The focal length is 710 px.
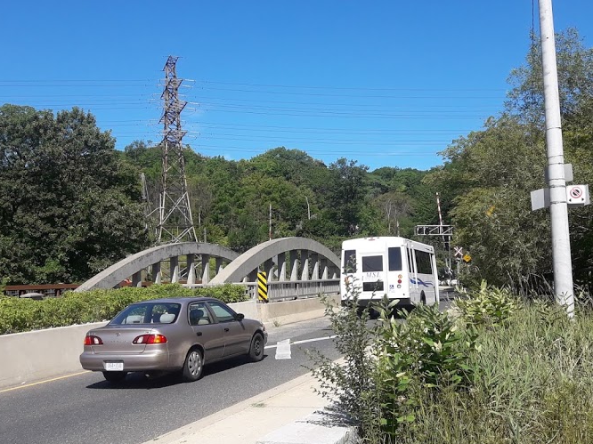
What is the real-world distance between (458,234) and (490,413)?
134 feet

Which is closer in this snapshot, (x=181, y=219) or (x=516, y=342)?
(x=516, y=342)

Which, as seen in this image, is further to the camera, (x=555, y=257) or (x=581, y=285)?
(x=581, y=285)

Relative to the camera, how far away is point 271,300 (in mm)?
32881

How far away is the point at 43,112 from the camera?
155 ft

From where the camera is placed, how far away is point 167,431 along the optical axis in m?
8.28

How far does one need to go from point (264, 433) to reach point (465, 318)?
2461mm

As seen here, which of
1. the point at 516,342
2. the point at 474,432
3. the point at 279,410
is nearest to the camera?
the point at 474,432

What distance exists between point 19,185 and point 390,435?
44.6 m

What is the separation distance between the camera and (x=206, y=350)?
41.7 feet

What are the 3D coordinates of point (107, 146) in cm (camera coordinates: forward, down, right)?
(4905, -516, -1294)

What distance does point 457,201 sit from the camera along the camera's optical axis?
48.2 m

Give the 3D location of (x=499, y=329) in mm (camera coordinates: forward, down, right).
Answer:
(6840, 1036, 1954)

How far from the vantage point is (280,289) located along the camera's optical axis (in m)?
34.3

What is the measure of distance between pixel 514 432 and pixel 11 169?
152 feet

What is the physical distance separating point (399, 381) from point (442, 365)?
1.15 feet

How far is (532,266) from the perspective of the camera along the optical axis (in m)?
18.7

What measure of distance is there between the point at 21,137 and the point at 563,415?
153ft

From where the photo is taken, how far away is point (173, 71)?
49.9 m

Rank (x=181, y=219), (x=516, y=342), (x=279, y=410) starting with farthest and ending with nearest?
(x=181, y=219), (x=279, y=410), (x=516, y=342)

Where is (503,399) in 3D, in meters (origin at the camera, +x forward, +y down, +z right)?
(4.74, 1.19, 1.38)

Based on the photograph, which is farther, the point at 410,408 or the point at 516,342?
the point at 516,342

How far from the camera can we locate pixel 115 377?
12.3 m
